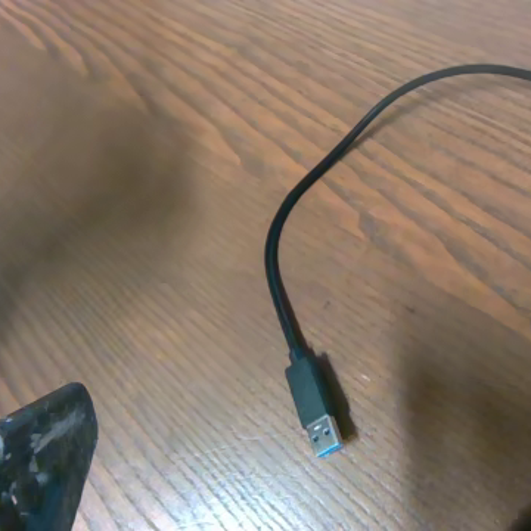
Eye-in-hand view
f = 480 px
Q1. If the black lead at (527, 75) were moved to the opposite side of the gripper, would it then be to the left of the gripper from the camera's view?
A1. yes

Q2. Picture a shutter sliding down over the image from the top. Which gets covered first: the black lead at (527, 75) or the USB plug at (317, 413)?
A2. the black lead

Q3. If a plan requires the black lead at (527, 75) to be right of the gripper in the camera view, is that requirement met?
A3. yes

